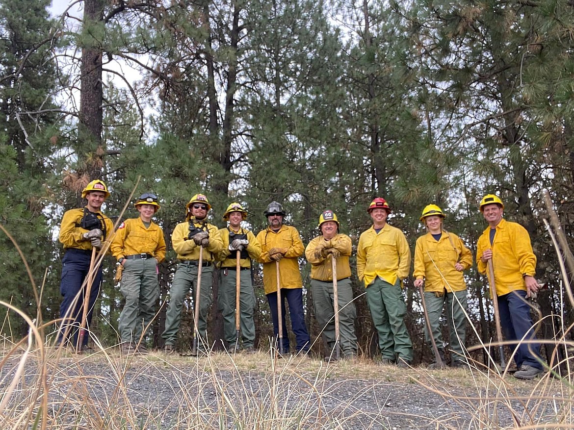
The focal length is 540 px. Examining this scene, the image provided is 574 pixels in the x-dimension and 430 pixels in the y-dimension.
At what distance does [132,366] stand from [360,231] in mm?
7515

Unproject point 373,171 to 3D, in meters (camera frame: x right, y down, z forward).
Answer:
(1.85, -0.94, 11.64)

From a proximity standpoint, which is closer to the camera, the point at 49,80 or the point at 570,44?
the point at 570,44

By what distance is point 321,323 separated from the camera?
7.22 meters

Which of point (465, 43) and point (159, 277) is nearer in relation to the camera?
point (465, 43)

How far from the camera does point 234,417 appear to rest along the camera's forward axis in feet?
6.82

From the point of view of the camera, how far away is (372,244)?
6820mm

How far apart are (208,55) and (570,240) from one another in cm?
689

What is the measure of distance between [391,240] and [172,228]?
770cm

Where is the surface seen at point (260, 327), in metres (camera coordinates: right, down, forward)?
(-0.74, 3.10, 14.95)

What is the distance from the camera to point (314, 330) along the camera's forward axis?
15602 mm

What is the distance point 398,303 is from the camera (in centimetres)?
656

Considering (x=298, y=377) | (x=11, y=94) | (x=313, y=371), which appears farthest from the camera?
(x=11, y=94)

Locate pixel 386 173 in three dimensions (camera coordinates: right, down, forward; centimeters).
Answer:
(207, -86, 1130)

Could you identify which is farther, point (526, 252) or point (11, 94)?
point (11, 94)

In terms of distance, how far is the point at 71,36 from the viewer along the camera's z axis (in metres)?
7.79

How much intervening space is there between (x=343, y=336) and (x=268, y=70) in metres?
6.11

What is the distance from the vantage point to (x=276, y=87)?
10.9 m

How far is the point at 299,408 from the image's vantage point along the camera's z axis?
2.15 m

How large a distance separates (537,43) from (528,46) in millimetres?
183

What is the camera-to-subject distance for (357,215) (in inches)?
413

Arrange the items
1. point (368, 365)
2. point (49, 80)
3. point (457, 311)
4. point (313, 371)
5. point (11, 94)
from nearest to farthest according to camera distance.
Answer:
1. point (313, 371)
2. point (368, 365)
3. point (457, 311)
4. point (11, 94)
5. point (49, 80)

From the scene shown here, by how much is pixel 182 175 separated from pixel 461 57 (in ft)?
14.6
